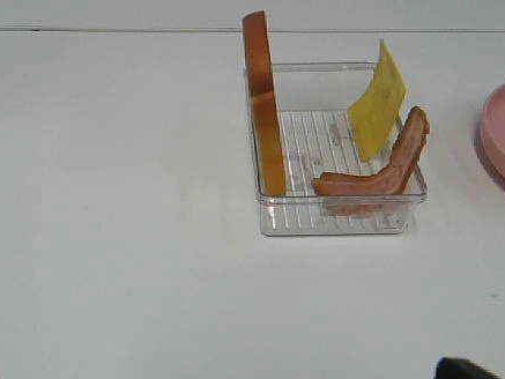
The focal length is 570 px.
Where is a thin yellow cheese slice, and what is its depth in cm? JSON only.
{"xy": [372, 114], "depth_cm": 54.8}
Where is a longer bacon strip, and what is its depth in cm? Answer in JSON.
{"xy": [391, 179], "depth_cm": 49.3}
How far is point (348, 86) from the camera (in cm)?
57.7
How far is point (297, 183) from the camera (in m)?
0.53
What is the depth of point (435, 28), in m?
0.70
